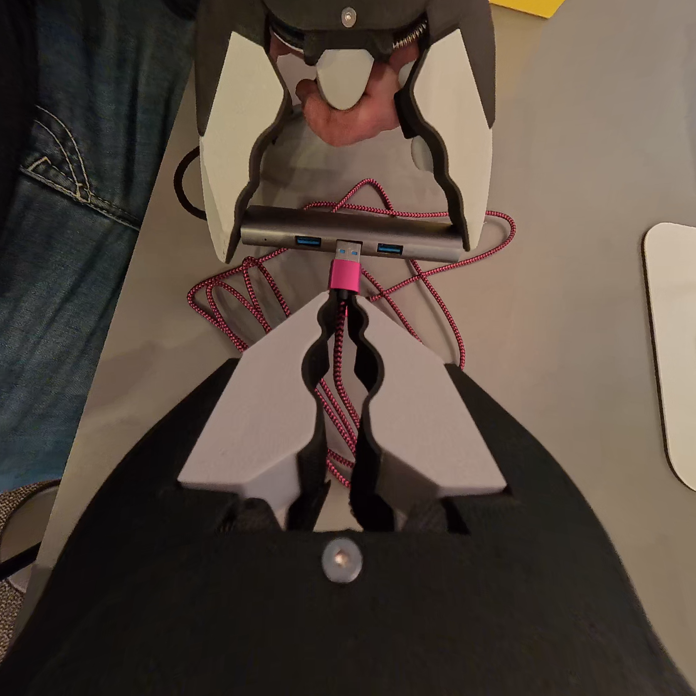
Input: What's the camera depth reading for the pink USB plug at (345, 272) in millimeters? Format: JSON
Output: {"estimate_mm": 155}
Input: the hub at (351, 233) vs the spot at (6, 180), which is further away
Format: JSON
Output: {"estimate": "spot at (6, 180)"}
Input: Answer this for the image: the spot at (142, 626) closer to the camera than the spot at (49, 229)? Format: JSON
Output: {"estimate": true}
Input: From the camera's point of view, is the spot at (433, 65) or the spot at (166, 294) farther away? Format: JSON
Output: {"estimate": "spot at (166, 294)"}
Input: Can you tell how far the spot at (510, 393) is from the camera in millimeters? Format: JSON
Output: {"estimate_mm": 257}
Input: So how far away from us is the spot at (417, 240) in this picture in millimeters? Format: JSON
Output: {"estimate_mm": 167}
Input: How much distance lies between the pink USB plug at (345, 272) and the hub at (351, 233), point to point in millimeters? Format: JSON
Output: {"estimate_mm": 25}
